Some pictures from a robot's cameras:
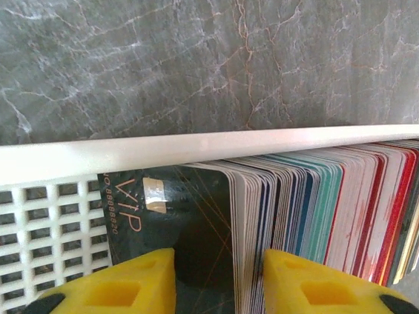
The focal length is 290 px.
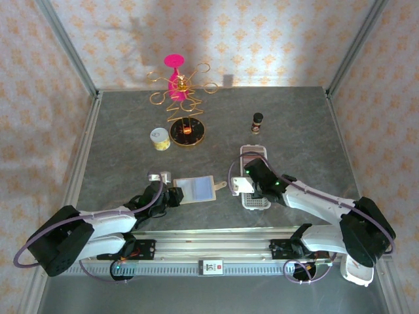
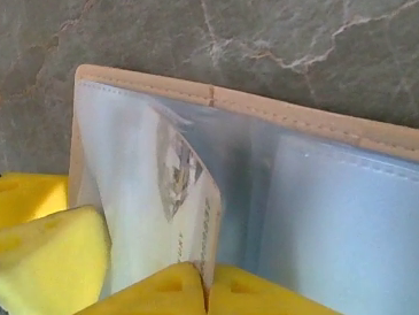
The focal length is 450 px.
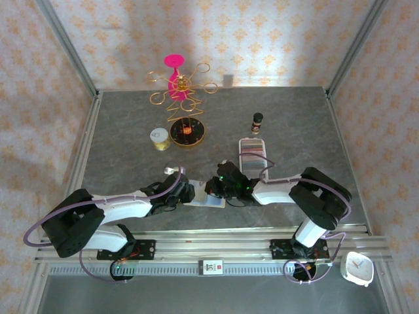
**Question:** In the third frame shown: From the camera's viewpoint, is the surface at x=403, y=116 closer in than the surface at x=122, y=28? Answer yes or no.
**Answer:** Yes

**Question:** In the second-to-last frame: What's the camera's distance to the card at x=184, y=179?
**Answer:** Close to 10.7 cm.

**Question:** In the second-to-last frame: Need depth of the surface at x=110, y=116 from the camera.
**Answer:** Around 13.8 cm.

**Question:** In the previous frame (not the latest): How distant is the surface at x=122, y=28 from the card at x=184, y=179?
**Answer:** I'd say 6.1 cm.

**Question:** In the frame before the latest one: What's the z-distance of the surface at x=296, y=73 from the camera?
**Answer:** That's 9.8 cm.

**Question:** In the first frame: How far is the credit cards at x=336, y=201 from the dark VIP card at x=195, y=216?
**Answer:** My estimate is 5.5 cm.

